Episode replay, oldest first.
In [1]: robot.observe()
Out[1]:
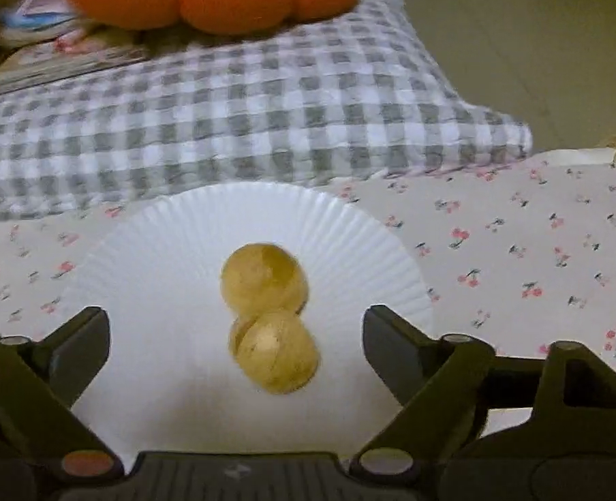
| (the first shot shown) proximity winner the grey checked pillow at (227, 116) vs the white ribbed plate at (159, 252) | The white ribbed plate |
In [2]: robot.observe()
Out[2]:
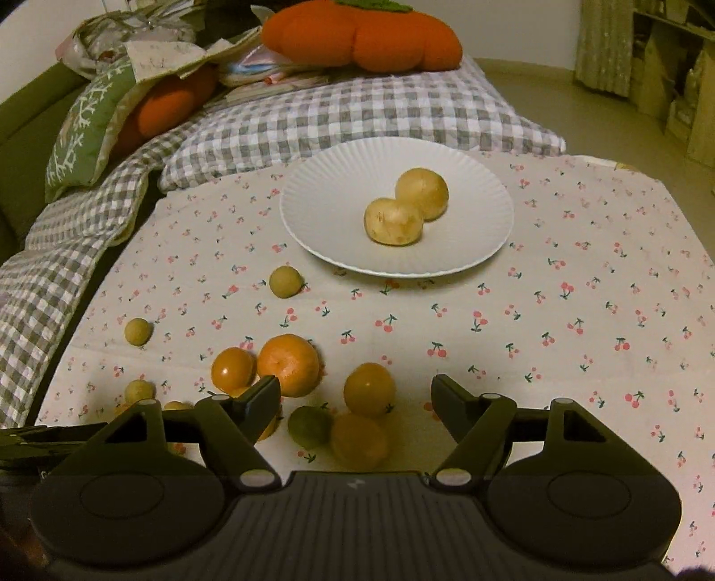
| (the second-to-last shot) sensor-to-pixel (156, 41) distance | 52.3 cm |
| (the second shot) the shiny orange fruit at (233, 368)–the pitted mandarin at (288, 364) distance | 5.0 cm |
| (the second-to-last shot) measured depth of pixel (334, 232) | 33.3 cm |
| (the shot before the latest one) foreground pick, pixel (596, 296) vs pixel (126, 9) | Pixel (596, 296) |
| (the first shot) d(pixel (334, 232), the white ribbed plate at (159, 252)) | 11.8 cm |
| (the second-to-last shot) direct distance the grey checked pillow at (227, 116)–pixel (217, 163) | 4.0 cm |
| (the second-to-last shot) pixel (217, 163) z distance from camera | 40.6 cm |
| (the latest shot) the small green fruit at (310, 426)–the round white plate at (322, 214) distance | 19.7 cm |
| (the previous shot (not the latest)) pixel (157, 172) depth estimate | 41.0 cm |
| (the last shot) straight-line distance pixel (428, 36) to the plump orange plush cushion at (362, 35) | 11.4 cm |
